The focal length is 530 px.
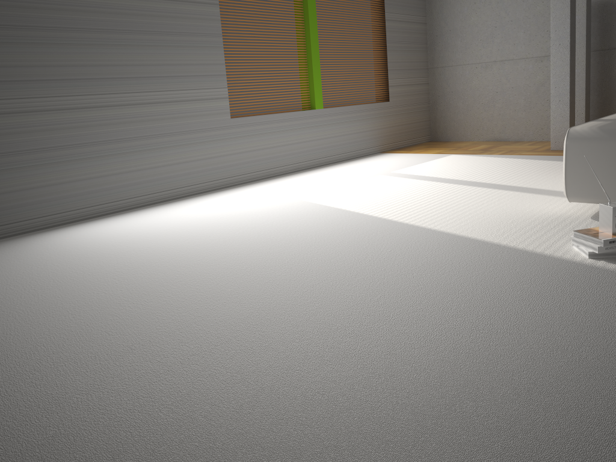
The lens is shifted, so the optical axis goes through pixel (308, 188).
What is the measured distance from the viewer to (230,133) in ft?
17.1

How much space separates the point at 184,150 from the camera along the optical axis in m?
4.83

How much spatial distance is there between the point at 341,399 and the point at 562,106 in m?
5.42

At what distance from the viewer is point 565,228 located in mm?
2910

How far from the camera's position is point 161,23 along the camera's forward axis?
4572 mm

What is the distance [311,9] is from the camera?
5971mm

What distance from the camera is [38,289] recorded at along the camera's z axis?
2.58 meters

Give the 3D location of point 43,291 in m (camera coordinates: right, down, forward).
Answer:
(-1.27, 0.49, 2.54)

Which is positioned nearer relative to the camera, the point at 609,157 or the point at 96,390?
the point at 96,390

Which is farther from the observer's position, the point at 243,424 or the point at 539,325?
the point at 539,325

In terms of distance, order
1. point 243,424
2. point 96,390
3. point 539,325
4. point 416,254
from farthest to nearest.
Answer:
point 416,254 → point 539,325 → point 96,390 → point 243,424

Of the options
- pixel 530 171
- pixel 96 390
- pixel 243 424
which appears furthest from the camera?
pixel 530 171

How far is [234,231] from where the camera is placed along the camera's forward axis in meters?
3.43

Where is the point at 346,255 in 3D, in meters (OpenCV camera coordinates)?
(0.20, 0.34, 2.74)

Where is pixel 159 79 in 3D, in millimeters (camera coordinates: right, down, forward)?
(-1284, -943, 4586)

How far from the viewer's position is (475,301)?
6.65 feet

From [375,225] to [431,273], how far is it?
934mm

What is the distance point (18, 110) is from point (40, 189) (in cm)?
58

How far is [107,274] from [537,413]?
2.14 m

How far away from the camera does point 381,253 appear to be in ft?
8.92

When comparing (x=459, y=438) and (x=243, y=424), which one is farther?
(x=243, y=424)

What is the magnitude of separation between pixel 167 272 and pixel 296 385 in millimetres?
1336

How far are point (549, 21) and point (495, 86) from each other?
1.04 m
